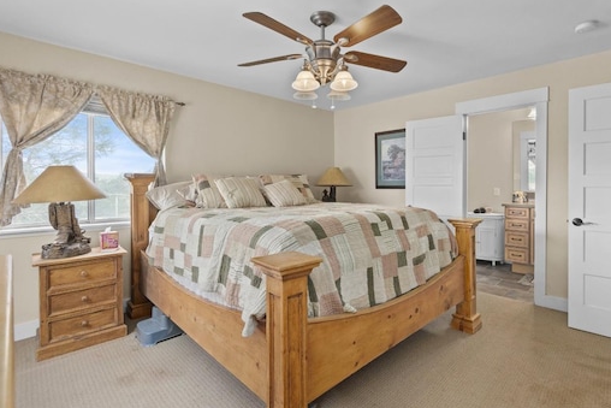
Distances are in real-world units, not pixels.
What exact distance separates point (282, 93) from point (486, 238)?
347cm

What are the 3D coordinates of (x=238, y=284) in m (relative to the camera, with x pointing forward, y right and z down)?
(1.88, -0.35, 0.43)

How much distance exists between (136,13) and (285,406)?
100 inches

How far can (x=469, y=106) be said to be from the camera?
11.7ft

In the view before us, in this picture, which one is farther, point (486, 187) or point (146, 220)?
point (486, 187)

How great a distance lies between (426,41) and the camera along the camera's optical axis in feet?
8.59

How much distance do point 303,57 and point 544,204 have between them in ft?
8.70

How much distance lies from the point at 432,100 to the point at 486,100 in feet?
2.23

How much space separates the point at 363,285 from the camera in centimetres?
191

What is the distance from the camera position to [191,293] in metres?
2.31

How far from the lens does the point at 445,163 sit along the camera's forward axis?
12.4 ft

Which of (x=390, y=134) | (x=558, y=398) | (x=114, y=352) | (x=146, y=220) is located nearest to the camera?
(x=558, y=398)

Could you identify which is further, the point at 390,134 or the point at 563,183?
the point at 390,134

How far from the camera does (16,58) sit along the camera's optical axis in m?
2.77

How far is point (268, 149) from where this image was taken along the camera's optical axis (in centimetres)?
438

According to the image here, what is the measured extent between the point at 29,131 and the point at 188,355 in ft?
6.91

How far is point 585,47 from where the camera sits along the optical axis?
102 inches

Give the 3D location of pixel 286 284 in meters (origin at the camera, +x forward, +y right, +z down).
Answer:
(1.43, -0.07, 0.33)

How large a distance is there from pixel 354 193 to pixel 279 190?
5.67 feet

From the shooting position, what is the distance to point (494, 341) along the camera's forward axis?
2548mm

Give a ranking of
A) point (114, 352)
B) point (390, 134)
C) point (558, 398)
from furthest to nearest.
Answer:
point (390, 134), point (114, 352), point (558, 398)

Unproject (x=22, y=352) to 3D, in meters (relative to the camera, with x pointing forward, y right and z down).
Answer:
(2.69, -2.02, 1.06)

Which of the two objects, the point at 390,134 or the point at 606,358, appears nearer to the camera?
the point at 606,358
